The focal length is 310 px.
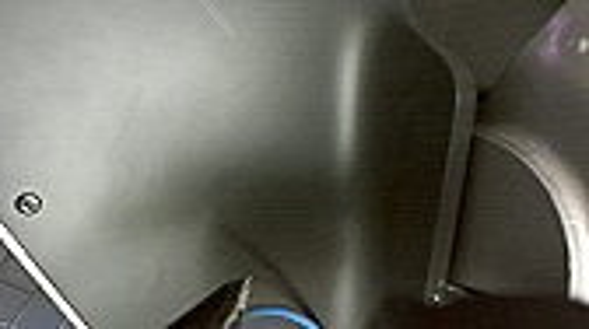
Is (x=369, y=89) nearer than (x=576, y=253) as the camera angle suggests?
No

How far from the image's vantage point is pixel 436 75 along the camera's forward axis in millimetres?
138

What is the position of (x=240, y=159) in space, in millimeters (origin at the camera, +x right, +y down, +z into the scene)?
(-24, -7, 151)

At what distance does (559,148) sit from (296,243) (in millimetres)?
116

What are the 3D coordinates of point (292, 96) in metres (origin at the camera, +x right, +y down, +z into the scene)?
(0.001, -0.038, 0.155)

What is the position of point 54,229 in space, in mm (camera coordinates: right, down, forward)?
(-99, 24, 130)

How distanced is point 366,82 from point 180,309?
146 millimetres

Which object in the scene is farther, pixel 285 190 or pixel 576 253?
pixel 285 190

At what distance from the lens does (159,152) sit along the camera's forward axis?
0.14 meters

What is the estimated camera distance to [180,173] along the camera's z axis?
0.471 feet

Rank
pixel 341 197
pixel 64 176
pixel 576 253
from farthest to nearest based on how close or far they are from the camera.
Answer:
pixel 341 197
pixel 64 176
pixel 576 253

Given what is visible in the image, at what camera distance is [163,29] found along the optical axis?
138 mm

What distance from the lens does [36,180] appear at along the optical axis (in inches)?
5.02

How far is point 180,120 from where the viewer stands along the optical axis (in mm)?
142

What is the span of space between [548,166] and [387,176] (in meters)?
0.06

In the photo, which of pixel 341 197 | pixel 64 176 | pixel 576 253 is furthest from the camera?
pixel 341 197

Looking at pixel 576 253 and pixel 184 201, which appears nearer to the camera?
pixel 576 253

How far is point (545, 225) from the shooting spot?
109 mm

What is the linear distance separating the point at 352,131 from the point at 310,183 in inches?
1.38

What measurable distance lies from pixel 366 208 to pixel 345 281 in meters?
0.04

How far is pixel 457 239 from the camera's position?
14.4 cm

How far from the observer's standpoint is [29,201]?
0.13 m

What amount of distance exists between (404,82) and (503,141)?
50mm
